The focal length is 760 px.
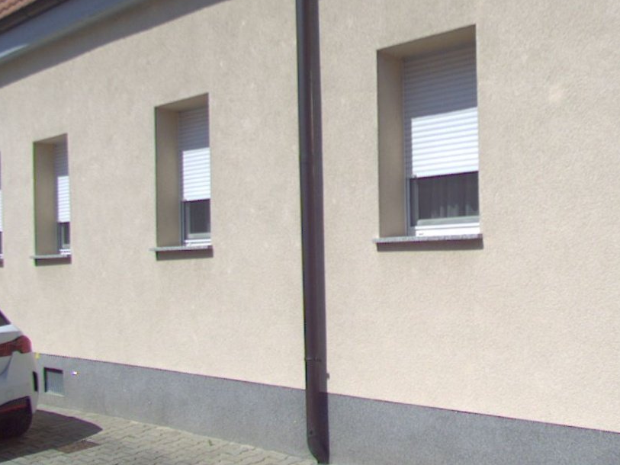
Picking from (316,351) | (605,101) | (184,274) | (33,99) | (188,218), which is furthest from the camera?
(33,99)

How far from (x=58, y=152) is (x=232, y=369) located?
13.5 ft

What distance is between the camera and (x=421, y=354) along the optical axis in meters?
4.86

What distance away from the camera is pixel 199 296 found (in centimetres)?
664

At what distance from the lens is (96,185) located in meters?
7.94

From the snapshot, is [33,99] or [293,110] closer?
[293,110]

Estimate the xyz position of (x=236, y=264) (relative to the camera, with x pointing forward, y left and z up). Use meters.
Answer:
(6.25, 0.58, -0.26)

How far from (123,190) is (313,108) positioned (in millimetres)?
2690

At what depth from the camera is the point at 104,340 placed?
7.82 metres

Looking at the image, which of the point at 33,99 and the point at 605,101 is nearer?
the point at 605,101

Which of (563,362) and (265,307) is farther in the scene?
(265,307)

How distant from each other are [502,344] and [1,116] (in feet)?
24.0

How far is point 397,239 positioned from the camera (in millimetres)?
4994

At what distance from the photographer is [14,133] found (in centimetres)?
930

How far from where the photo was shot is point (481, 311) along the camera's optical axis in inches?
178

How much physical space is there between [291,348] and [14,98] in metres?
5.33

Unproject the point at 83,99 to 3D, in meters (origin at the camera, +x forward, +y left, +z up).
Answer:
(8.13, 2.28, 1.31)

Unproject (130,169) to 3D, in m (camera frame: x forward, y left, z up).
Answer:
(7.46, 1.66, 0.57)

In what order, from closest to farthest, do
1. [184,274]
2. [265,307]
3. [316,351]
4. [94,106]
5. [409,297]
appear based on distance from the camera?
[409,297]
[316,351]
[265,307]
[184,274]
[94,106]

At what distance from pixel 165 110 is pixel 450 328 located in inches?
151

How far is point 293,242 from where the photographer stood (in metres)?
5.75

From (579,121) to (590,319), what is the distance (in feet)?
3.48

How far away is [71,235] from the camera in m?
8.29
